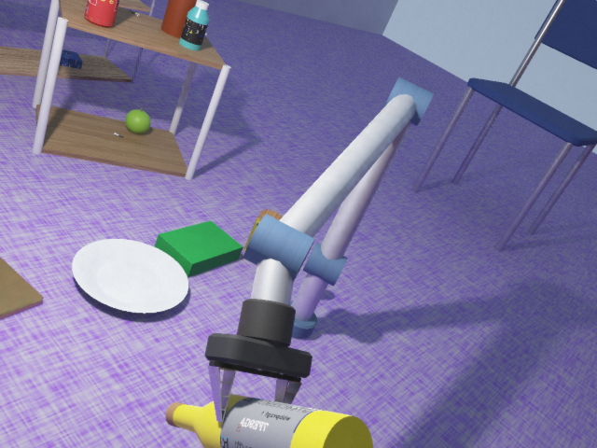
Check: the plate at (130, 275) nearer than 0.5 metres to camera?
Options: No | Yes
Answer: No
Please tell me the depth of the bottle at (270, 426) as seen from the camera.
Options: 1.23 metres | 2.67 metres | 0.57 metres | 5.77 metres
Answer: 0.57 metres
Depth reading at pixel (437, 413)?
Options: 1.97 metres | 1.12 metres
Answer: 1.12 metres
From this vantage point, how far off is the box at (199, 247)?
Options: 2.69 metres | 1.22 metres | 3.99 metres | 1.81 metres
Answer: 1.22 metres
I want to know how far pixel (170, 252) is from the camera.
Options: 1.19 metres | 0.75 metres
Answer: 1.19 metres
